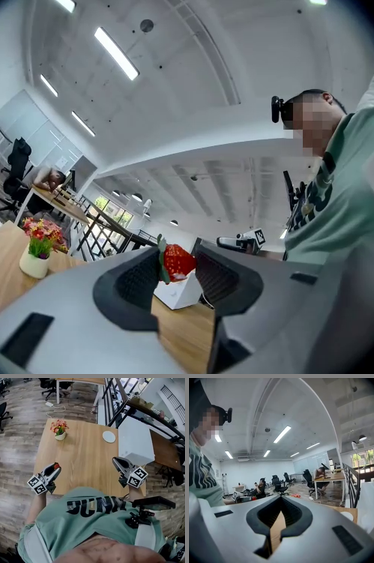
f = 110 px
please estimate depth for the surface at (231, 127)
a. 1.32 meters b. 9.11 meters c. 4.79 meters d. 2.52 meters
a
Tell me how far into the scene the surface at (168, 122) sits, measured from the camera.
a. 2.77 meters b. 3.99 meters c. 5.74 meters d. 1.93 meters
a
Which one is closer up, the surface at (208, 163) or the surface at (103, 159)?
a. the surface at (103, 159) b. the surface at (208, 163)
b
